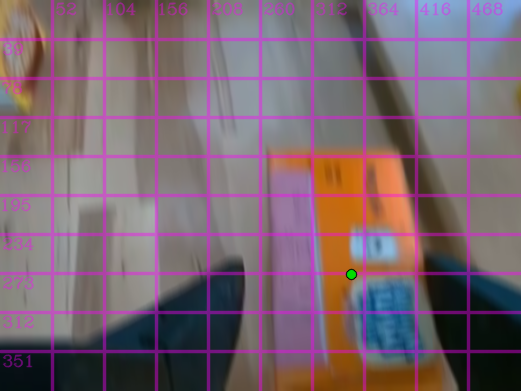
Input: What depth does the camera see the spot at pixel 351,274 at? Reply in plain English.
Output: The camera is 3.9 in from the spot at pixel 351,274.
